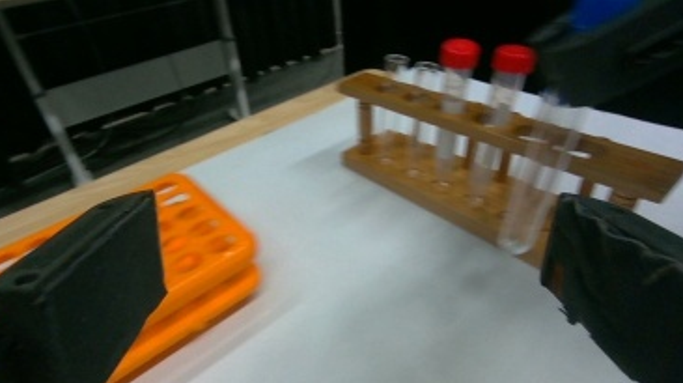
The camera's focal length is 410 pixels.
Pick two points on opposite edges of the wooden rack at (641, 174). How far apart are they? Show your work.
Real size: about 8.8 cm
Edge pixels: (406, 197), (440, 94)
Size in pixels = sqrt((440 - 406)^2 + (197 - 94)^2) = 108 px
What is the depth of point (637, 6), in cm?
13.0
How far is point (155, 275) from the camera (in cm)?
8.5
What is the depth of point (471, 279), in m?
0.272
